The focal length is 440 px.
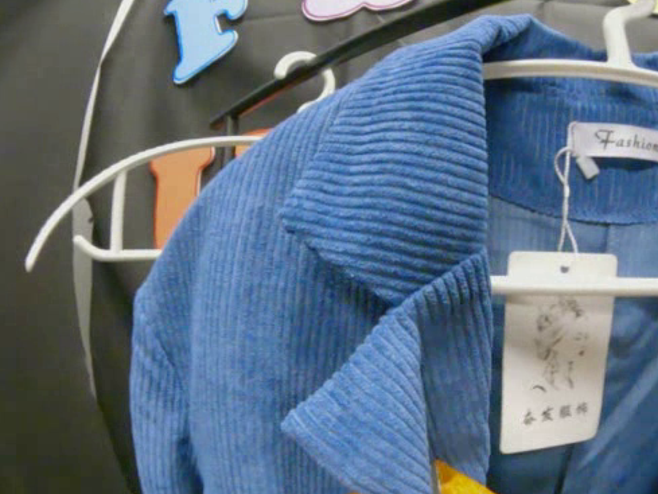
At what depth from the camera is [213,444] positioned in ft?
0.421

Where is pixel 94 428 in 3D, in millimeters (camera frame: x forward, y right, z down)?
(698, -492, 382)

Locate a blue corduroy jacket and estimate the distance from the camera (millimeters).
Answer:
(264,326), 122 millimeters

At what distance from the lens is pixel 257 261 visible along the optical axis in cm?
12.6

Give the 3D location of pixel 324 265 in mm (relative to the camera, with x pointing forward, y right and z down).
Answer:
(117, -1, 6)

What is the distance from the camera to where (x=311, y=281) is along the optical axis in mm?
119

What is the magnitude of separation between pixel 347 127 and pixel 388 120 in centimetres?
1.3

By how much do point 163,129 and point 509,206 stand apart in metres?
0.742

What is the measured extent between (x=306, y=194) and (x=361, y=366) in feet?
0.176

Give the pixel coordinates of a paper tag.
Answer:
[557, 354]

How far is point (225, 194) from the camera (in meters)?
0.139

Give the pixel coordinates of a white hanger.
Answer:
(626,286)

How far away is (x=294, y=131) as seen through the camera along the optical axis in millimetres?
135

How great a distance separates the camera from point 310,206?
0.115 m

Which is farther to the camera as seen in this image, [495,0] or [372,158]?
[495,0]

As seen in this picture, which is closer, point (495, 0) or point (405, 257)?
point (405, 257)

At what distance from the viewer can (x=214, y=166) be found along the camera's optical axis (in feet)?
2.256

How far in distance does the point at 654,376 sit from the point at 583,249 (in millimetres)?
70

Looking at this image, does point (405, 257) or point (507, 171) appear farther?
point (507, 171)

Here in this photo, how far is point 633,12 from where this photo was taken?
4.82 inches
